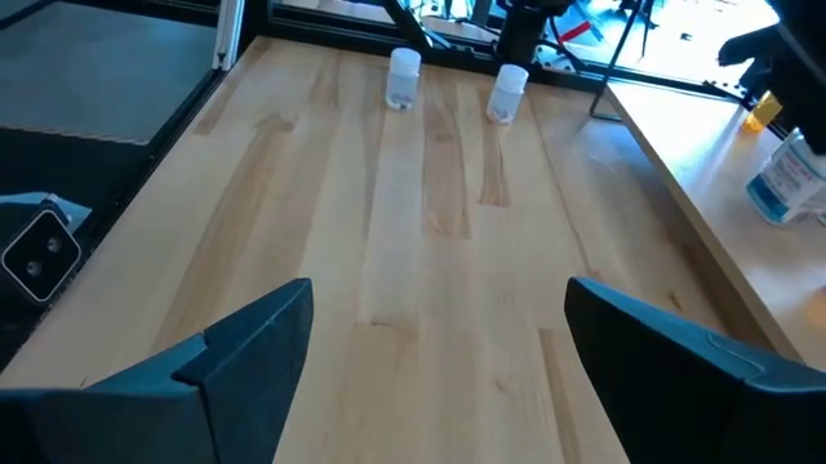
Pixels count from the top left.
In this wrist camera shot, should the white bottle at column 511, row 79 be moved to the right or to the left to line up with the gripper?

left

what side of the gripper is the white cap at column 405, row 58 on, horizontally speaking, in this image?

left

